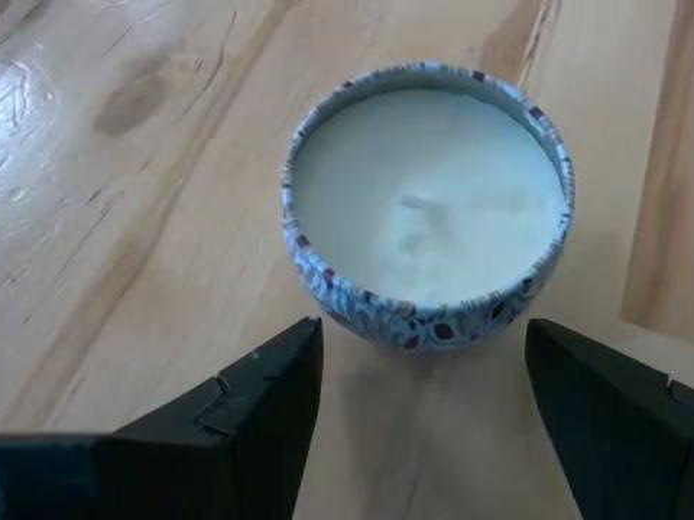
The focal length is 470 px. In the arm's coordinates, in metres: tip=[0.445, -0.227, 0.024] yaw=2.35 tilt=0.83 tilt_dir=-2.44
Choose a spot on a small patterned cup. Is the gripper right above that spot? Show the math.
Small patterned cup: pixel (409, 325)
Going straight down, the gripper lands at: (425, 346)
Error right in the picture ~ -0.008 m
Error up in the picture ~ -0.005 m, ignoring height (the point only appears above the landing spot because of the viewpoint)
Picture right, in the arm's axes = (cos(yaw), sin(yaw)) = (cos(2.35), sin(2.35)) = (-0.703, 0.711)
Picture up, in the arm's axes = (-sin(yaw), cos(yaw)) = (-0.711, -0.703)
Move = error right * picture right + error up * picture up = -0.008 * (-0.703, 0.711) + (-0.005) * (-0.711, -0.703) = (0.009, -0.002) m
Target = tip + move = (0.445, -0.227) + (0.009, -0.002) = (0.454, -0.229) m
Distance to move = sqrt(0.009**2 + (-0.002)**2) = 0.009 m
Lined up (within 0.02 m)? 0.009 < 0.02, so yes
